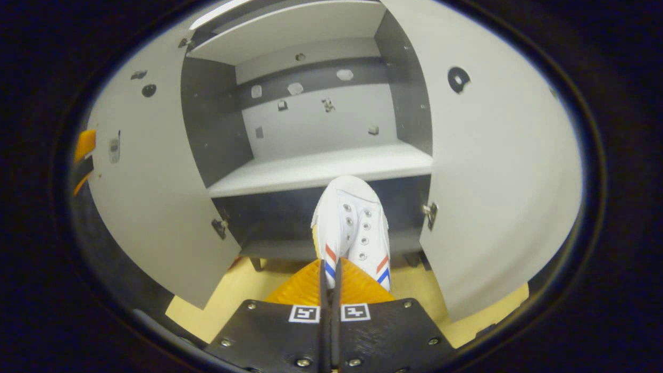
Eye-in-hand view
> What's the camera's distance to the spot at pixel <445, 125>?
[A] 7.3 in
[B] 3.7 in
A
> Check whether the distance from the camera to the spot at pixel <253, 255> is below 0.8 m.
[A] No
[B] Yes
B
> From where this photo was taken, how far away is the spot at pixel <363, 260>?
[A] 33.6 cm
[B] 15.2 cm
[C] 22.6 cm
B
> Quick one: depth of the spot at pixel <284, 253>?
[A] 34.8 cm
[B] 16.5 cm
A
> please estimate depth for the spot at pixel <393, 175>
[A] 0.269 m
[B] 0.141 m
A
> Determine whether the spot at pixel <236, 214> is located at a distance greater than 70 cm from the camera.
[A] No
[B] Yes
A
